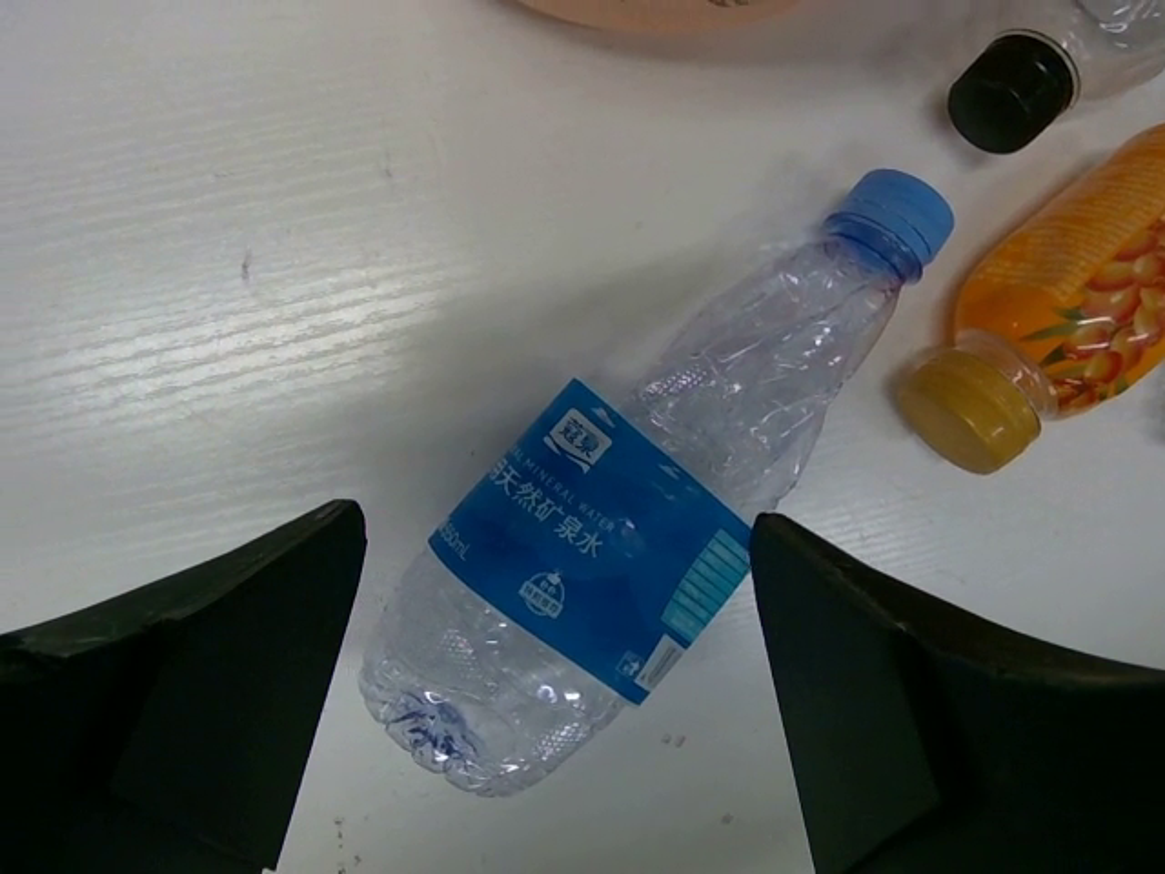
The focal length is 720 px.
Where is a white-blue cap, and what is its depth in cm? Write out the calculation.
Location: (896, 201)
Edge pixels: (853, 189), (948, 235)
Size in the image = √((948 − 853)² + (235 − 189)²) = 106 px
Physical size ≈ 3.1 cm
Depth = focal length × physical size / size in the image = 720 × 3.1 / 106 = 21.1 cm
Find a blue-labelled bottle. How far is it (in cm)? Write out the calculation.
Location: (579, 569)
Edge pixels: (413, 758), (922, 183)
Size in the image = √((922 − 413)² + (758 − 183)²) = 768 px
Physical size ≈ 21.4 cm
Depth = focal length × physical size / size in the image = 720 × 21.4 / 768 = 20.1 cm
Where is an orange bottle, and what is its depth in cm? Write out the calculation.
Location: (1062, 310)
Edge pixels: (1008, 239), (1127, 388)
Size in the image = √((1127 − 1008)² + (388 − 239)²) = 191 px
Physical size ≈ 5.9 cm
Depth = focal length × physical size / size in the image = 720 × 5.9 / 191 = 22.2 cm
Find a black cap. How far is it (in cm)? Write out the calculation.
Location: (1016, 90)
Edge pixels: (977, 58), (1045, 126)
Size in the image = √((1045 − 977)² + (126 − 58)²) = 96 px
Physical size ≈ 2.9 cm
Depth = focal length × physical size / size in the image = 720 × 2.9 / 96 = 21.8 cm
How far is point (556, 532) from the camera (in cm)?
19.6
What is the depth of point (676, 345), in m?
0.216
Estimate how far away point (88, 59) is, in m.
0.192
